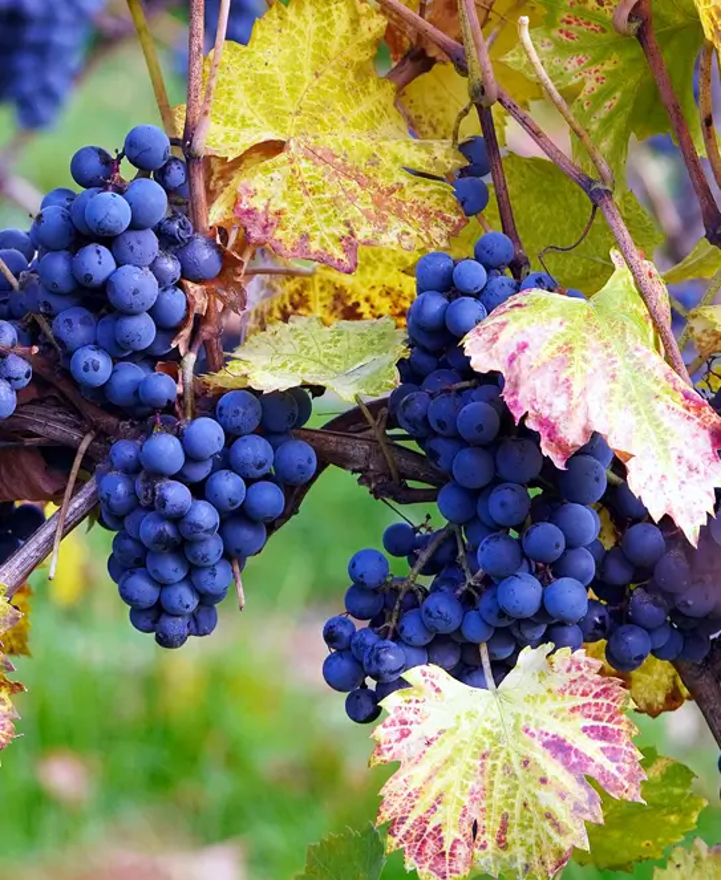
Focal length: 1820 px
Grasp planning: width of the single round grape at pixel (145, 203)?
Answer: 0.6 inches
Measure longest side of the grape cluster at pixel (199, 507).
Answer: 3.4 inches
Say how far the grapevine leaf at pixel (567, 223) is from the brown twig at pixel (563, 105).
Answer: 3.3 inches
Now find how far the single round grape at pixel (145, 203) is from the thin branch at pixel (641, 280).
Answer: 5.9 inches
